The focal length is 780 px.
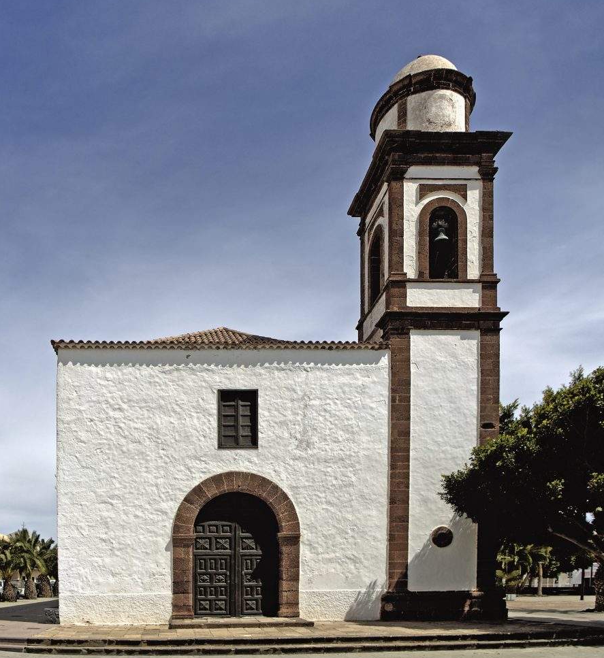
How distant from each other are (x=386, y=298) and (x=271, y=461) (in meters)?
4.64

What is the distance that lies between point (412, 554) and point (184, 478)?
16.8 ft

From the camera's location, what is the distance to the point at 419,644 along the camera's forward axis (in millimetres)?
13819

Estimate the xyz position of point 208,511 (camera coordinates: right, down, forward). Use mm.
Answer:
(-1979, 3844, 16483)

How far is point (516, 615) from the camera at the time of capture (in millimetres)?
20854

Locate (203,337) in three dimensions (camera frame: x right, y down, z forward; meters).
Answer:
(-2.29, 0.19, 18.25)

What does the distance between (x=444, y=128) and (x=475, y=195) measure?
6.46 feet

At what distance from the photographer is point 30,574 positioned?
33.9m

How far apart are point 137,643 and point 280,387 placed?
592 cm

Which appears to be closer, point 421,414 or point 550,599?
point 421,414

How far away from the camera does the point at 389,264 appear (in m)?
18.3

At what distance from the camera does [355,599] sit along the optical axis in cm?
1643

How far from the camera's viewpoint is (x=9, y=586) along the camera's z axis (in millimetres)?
32962

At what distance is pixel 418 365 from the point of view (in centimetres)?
1752

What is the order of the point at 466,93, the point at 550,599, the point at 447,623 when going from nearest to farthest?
1. the point at 447,623
2. the point at 466,93
3. the point at 550,599

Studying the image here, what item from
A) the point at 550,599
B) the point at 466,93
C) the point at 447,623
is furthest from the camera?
the point at 550,599

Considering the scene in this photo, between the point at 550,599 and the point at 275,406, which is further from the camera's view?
the point at 550,599

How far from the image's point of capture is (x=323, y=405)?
671 inches

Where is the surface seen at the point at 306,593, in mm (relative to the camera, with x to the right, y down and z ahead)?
(85, 5495, 16249)

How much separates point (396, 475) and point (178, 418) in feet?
15.9

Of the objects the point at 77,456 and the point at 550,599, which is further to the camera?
the point at 550,599

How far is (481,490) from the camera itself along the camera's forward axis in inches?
624

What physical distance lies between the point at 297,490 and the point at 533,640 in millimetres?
5368
